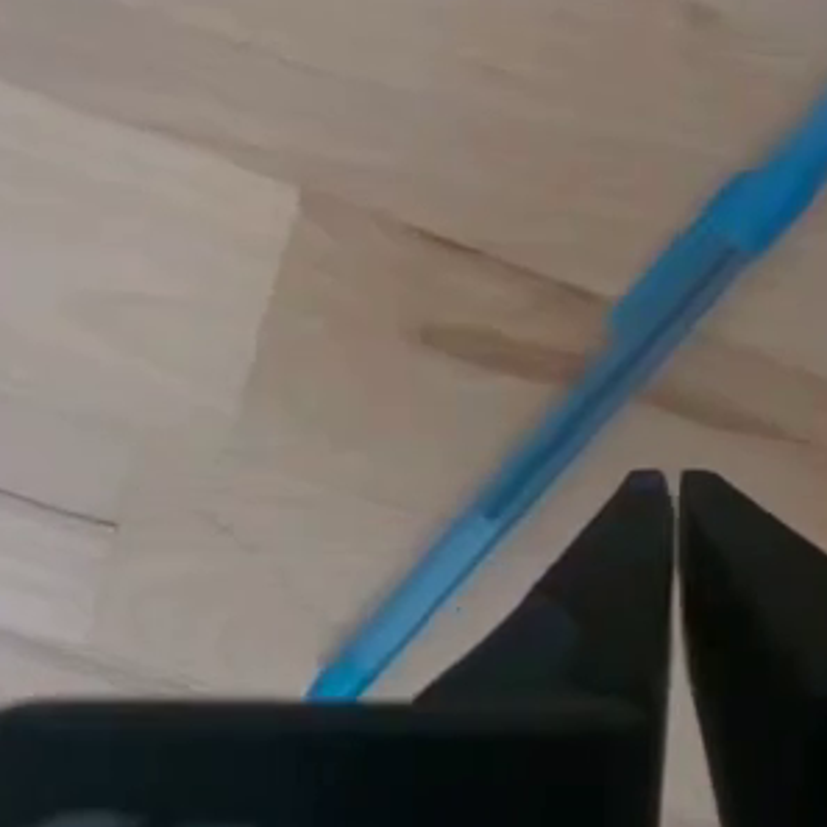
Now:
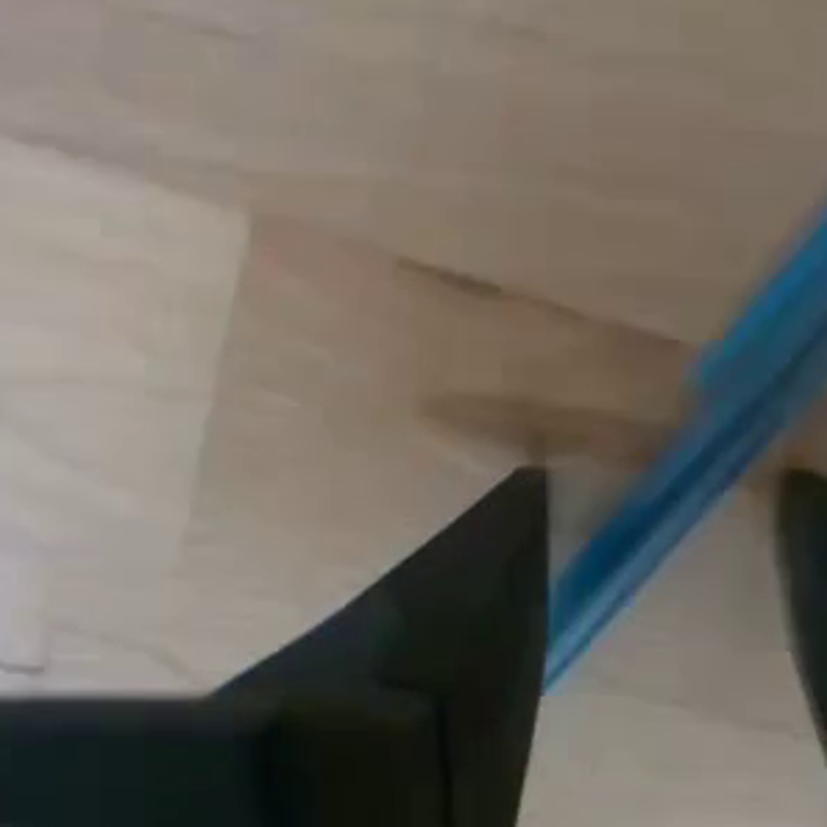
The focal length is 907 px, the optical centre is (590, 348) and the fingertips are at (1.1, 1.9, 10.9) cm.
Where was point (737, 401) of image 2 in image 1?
[635, 340]
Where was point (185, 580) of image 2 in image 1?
[236, 459]
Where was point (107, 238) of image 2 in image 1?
[191, 199]
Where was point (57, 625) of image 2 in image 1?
[136, 489]
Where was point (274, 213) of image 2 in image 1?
[318, 188]
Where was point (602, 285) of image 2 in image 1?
[545, 251]
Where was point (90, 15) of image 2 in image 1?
[193, 44]
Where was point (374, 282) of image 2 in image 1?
[387, 242]
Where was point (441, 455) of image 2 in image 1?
[427, 370]
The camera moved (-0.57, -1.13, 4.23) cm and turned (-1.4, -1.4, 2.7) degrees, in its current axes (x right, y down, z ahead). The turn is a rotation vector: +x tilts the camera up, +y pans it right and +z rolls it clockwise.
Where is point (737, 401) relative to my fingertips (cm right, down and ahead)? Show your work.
In image 1: (635, 340)
Lens distortion: small
Corrected for the turn = (635, 340) rotated by (1.4, 1.4, -2.7) degrees = (656, 315)
Shift in y = 315 − 401 = -86 px
Pixels from centre = 315 − 348 = -33 px
Depth = (focal length × move down − pixels from centre × move ahead) ÷ shift = (907 × (-1.13) − (-33) × 4.23) ÷ (-86) = (-1024.91 − (-139.59)) ÷ (-86) = -885.32 ÷ (-86) = 10.3 cm
Right of the camera = (x − centre x) × depth ÷ focal length = (737 − 590) × 10.3 ÷ 907 = 1.7 cm
Down from the camera = (y − centre y) × depth ÷ focal length = (401 − 348) × 10.3 ÷ 907 = 0.6 cm
Offset = (right, down, depth) − fingertips = (1.7, 0.6, 10.3) − (1.1, 1.9, 10.9) = (0.6, -1.3, -0.6) cm
If I closed now, would that point be between the fingertips? maybe
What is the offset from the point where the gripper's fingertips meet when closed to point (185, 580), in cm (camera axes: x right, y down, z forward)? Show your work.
In image 1: (236, 459)
Lens distortion: small
Corrected for the turn = (236, 459) rotated by (1.4, 1.4, -2.7) degrees = (267, 451)
Shift in y = 451 − 580 = -129 px
Pixels from centre = 451 − 348 = 103 px
Depth = (focal length × move down − pixels from centre × move ahead) ÷ shift = (907 × (-1.13) − 103 × 4.23) ÷ (-129) = (-1024.91 − 435.69) ÷ (-129) = -1460.6 ÷ (-129) = 11.3 cm
Right of the camera = (x − centre x) × depth ÷ focal length = (185 − 590) × 11.3 ÷ 907 = -5.0 cm
Down from the camera = (y − centre y) × depth ÷ focal length = (580 − 348) × 11.3 ÷ 907 = 2.9 cm
Offset = (right, down, depth) − fingertips = (-5.0, 2.9, 11.3) − (1.1, 1.9, 10.9) = (-6.1, 1.0, 0.4) cm
If I closed now, would that point be between the fingertips? no
